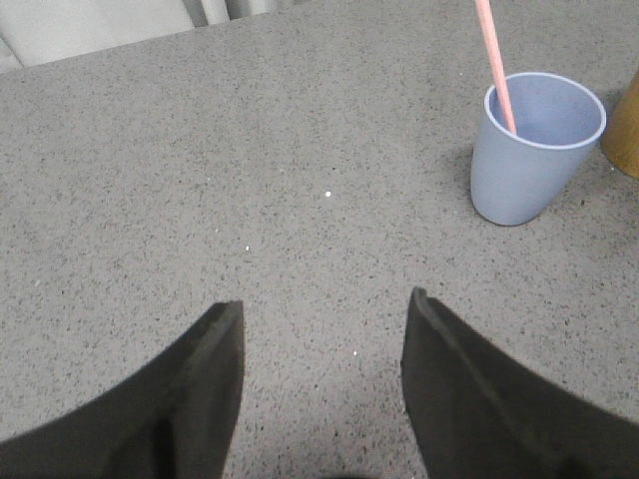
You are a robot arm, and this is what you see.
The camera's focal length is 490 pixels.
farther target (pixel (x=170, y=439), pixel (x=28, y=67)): pixel (x=28, y=67)
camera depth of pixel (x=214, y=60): 552 millimetres
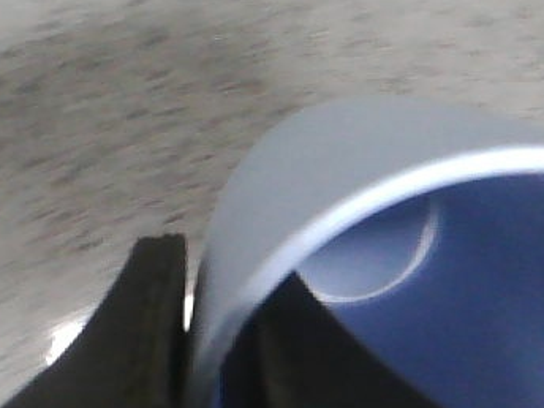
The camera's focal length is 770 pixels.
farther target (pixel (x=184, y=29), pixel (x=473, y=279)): pixel (x=184, y=29)
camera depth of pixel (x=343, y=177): 108 millimetres
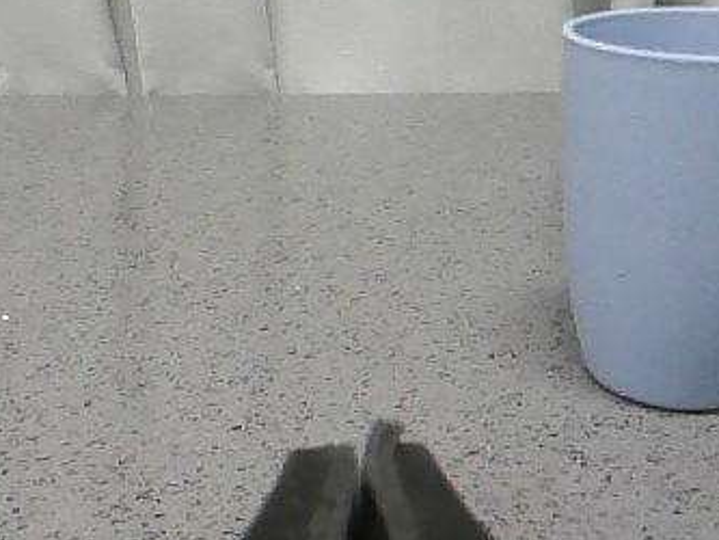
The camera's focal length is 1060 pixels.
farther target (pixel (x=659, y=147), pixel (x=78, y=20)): pixel (x=78, y=20)
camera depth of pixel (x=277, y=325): 365 millimetres
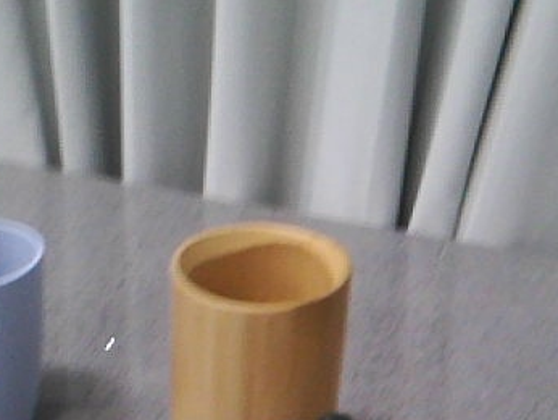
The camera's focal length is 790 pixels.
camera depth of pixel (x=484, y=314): 577 millimetres
